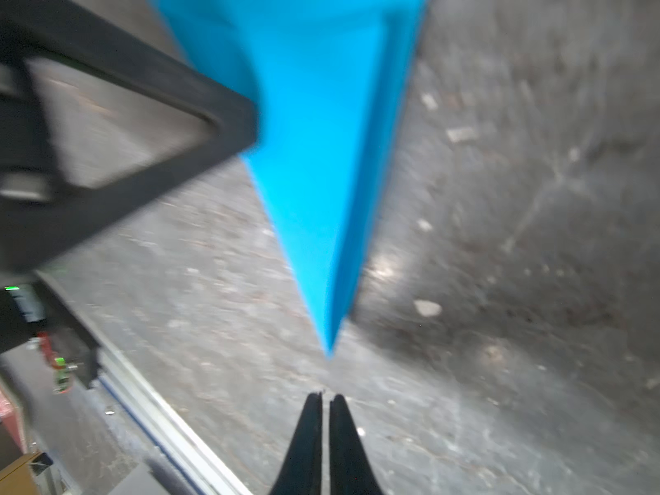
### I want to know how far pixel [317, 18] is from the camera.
Approx. 0.082 meters

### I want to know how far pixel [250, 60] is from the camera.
Approx. 0.097 meters

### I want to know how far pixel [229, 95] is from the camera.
Approx. 0.090 meters

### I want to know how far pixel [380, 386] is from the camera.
Approx. 0.115 meters

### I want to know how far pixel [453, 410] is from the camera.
Approx. 0.103 meters

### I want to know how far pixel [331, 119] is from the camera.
Approx. 0.088 meters

